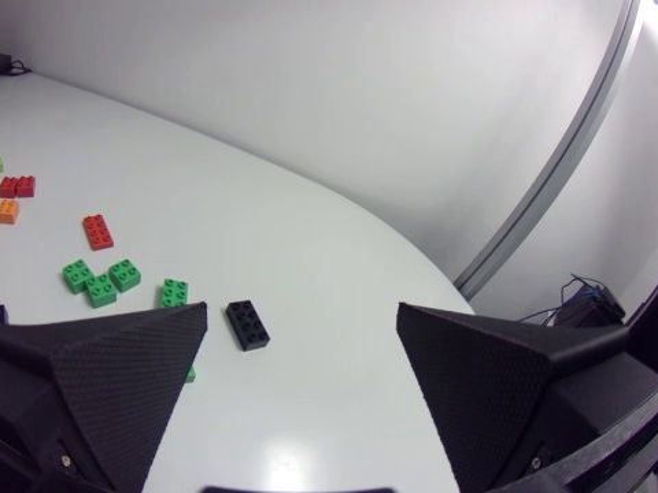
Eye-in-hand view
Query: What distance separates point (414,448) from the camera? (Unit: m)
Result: 0.344 m
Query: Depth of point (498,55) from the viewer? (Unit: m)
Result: 0.622 m
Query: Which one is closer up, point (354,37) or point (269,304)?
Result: Point (269,304)
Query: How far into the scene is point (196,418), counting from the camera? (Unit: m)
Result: 0.259 m
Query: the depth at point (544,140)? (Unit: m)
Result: 0.747 m
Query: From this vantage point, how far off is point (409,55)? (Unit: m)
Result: 0.646 m
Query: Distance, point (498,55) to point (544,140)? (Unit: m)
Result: 0.304 m
